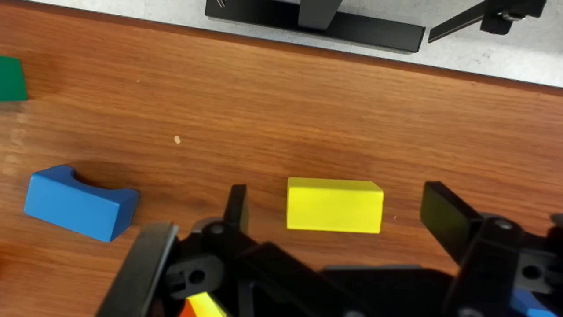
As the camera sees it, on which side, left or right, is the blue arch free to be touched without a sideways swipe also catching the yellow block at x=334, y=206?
left
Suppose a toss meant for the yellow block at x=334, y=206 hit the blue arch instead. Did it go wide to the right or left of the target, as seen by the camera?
left
